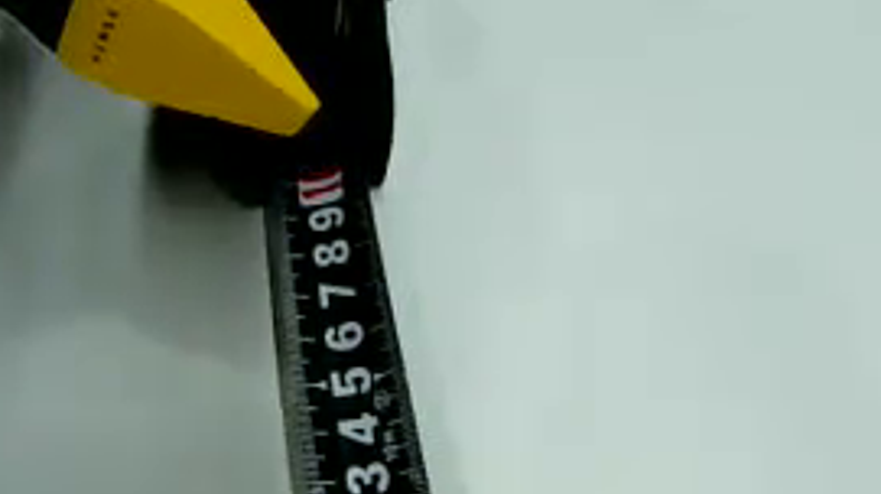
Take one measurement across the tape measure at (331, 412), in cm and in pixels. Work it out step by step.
Actual size ≈ 2.3 cm
Edges: (287, 422), (408, 397)
Size in the image = √((408 - 287)² + (422 - 397)²) = 124 px
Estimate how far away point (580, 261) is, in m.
0.154
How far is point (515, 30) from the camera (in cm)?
19.1
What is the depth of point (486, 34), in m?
0.192
